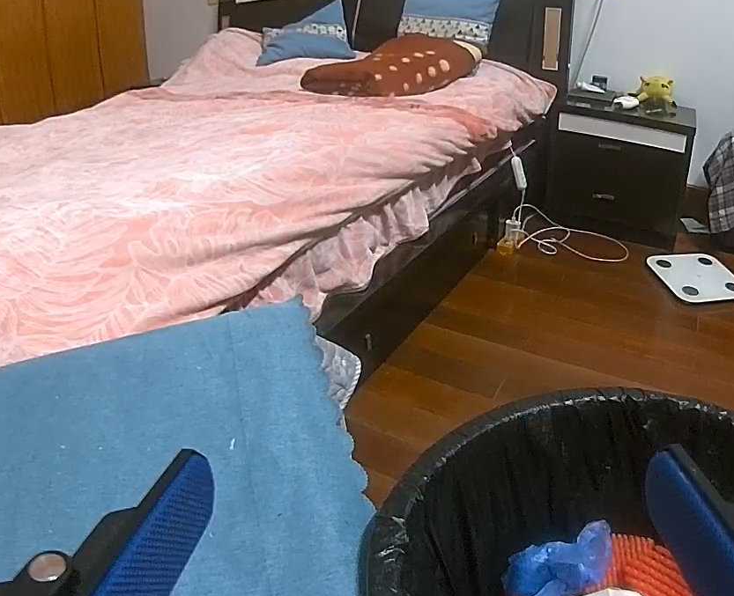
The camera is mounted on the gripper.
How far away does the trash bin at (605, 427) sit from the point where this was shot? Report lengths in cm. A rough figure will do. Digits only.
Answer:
41
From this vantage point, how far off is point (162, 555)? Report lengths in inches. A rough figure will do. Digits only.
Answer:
4
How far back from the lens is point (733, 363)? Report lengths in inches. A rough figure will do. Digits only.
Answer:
46
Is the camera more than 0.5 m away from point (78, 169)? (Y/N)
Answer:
Y
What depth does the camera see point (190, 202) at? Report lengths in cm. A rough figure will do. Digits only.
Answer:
87
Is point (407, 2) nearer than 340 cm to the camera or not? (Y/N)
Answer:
Y
